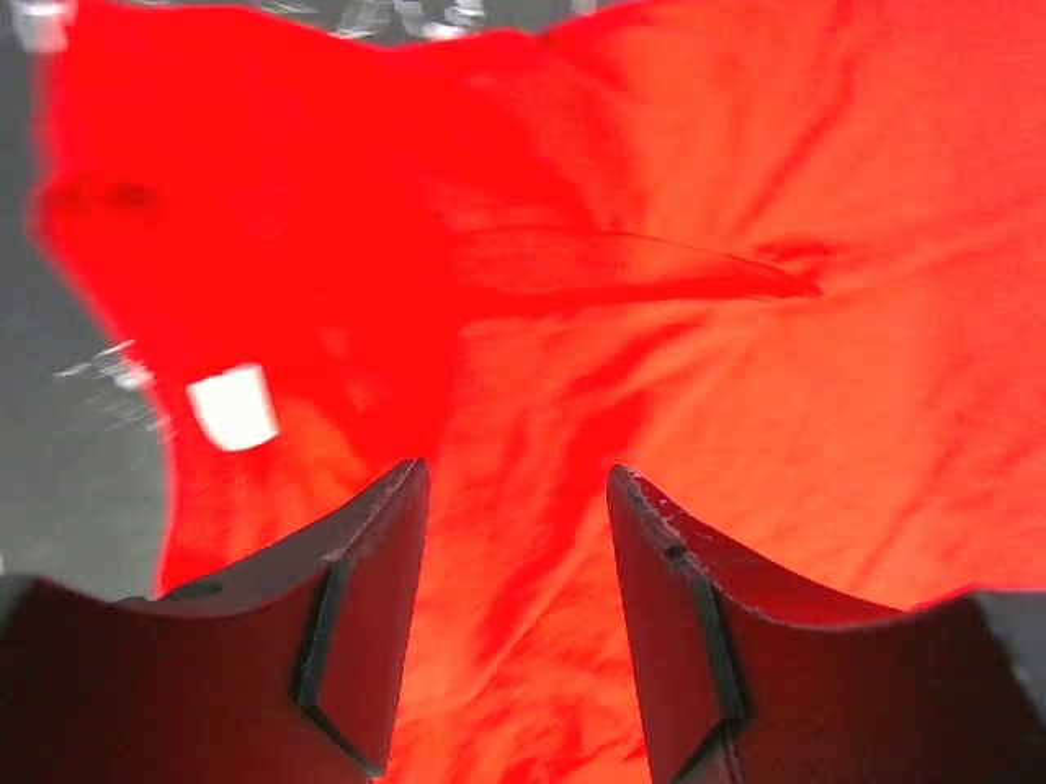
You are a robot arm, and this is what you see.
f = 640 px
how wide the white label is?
Approx. 2.4 cm
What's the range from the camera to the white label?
Approx. 22.0 cm
